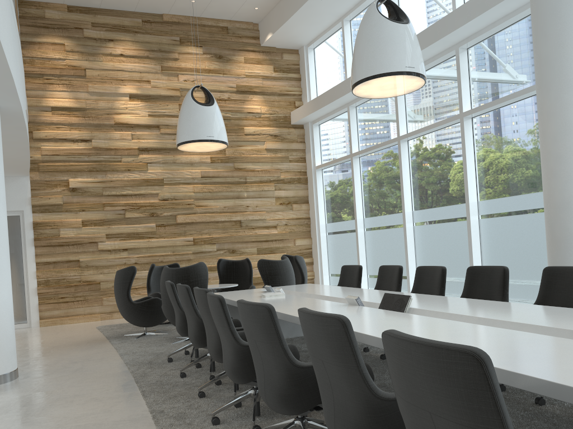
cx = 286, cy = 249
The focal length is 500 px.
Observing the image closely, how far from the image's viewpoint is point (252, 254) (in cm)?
1172

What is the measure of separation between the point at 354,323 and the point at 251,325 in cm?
77

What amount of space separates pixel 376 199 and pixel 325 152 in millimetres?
2265

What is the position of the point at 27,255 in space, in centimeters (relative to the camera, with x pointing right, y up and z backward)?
(-528, -14, -1009)

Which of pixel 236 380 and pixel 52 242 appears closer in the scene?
pixel 236 380

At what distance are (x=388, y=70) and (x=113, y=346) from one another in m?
5.32

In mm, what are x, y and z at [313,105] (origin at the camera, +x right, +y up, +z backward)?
(600, 3244, -11196)

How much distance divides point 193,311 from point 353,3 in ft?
26.2

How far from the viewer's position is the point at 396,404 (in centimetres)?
204

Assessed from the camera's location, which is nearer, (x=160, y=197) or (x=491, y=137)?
(x=491, y=137)

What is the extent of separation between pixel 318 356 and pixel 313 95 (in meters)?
10.6

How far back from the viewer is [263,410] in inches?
153

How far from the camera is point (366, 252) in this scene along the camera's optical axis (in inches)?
420

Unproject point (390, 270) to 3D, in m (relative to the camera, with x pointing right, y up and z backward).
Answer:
(1.27, -0.27, -6.09)

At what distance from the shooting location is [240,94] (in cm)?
1171

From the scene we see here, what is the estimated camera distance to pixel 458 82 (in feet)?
25.6

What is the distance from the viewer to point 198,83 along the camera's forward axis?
11344 mm

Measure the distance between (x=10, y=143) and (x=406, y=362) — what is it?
763 centimetres

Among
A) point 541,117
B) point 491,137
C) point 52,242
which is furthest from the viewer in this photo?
point 52,242

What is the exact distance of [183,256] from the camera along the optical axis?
36.5 feet

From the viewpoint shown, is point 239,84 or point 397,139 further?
point 239,84

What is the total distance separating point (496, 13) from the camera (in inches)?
268

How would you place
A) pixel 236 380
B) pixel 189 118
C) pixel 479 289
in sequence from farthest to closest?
1. pixel 189 118
2. pixel 479 289
3. pixel 236 380
